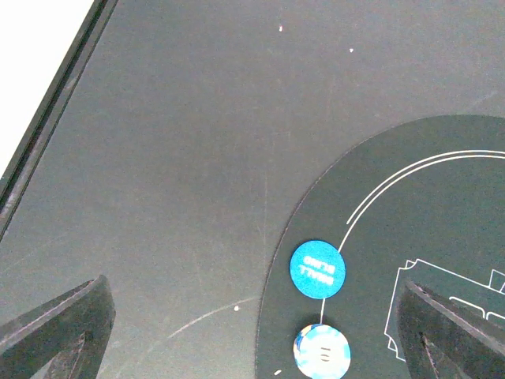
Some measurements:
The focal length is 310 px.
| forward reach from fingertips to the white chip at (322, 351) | 8.6 cm |
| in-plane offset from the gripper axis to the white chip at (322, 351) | Right by 5.0 cm / down by 13.8 cm |
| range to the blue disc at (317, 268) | 26.1 cm |
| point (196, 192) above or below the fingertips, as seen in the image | Above |
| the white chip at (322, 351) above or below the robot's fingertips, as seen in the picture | Below |
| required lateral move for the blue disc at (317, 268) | Right |
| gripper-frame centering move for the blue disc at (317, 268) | Right by 5.1 cm / down by 10.0 cm |
